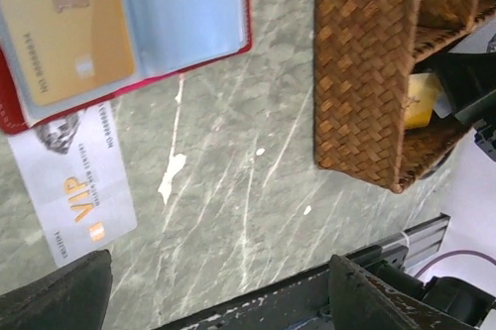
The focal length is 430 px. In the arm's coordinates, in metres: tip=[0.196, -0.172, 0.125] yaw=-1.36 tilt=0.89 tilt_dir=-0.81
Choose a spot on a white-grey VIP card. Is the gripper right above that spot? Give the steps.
White-grey VIP card: pixel (65, 152)
Spot straight below the gripper: (62, 172)
Error right in the picture: about 0.003 m
Error up in the picture: about 0.011 m
Picture right, in the arm's axes = (cos(yaw), sin(yaw)) = (cos(-1.36), sin(-1.36)) = (0.209, -0.978)
Picture up, in the arm's axes = (-sin(yaw), cos(yaw)) = (0.978, 0.209)
Move = error right * picture right + error up * picture up = 0.003 * (0.209, -0.978) + 0.011 * (0.978, 0.209) = (0.011, -0.001) m
Goal = tip + move = (0.196, -0.172) + (0.011, -0.001) = (0.207, -0.173) m
Length of the move = sqrt(0.011^2 + (-0.001)^2) = 0.011 m
Lined up (within 0.02 m)? 0.011 < 0.02, so yes
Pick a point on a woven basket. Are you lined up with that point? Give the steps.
Woven basket: pixel (393, 15)
Spot straight below the gripper: (62, 172)
Error right in the picture: about 0.194 m
Error up in the picture: about 0.073 m
Picture right, in the arm's axes = (cos(yaw), sin(yaw)) = (cos(-1.36), sin(-1.36)) = (0.209, -0.978)
Picture up, in the arm's axes = (-sin(yaw), cos(yaw)) = (0.978, 0.209)
Move = error right * picture right + error up * picture up = 0.194 * (0.209, -0.978) + 0.073 * (0.978, 0.209) = (0.112, -0.174) m
Goal = tip + move = (0.196, -0.172) + (0.112, -0.174) = (0.308, -0.346) m
Length of the move = sqrt(0.112^2 + (-0.174)^2) = 0.207 m
Lined up (within 0.02 m)? 0.207 >= 0.02, so no
